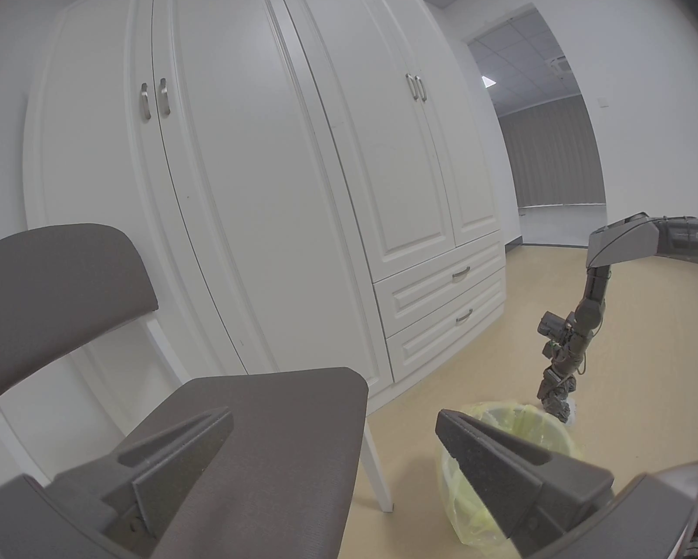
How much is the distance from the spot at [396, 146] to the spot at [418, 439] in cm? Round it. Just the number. 88
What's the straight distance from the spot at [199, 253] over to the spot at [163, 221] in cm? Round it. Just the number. 11
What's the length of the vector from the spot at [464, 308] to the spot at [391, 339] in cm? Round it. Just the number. 39
